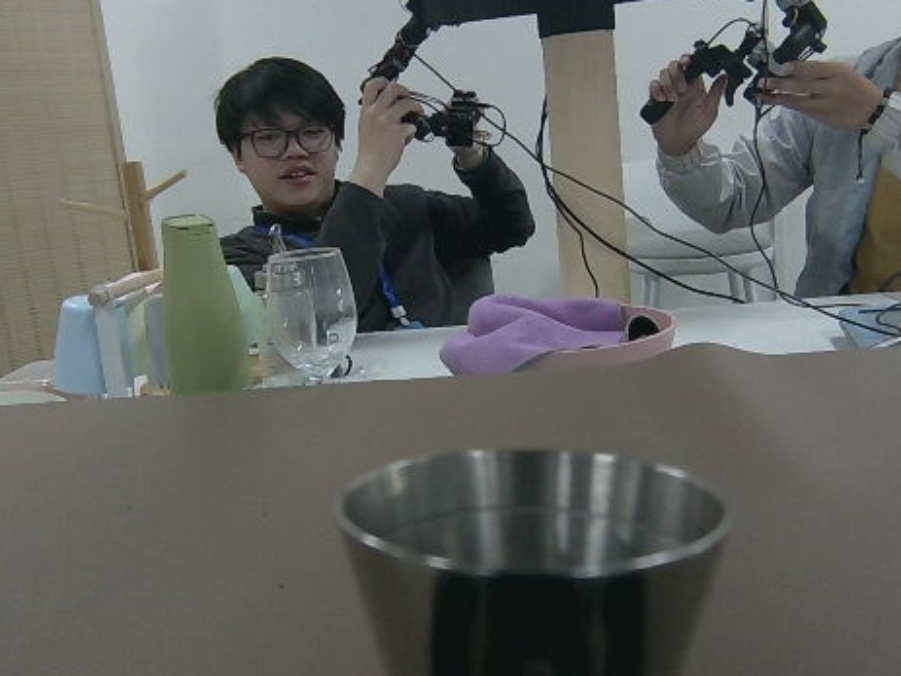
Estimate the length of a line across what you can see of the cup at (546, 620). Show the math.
Actual size ~ 7.9 cm
Edges: (370, 620), (693, 620)
Size in the image = 693 - 370 = 323 px
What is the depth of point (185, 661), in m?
0.328
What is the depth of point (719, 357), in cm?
64.1
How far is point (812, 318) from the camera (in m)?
1.171
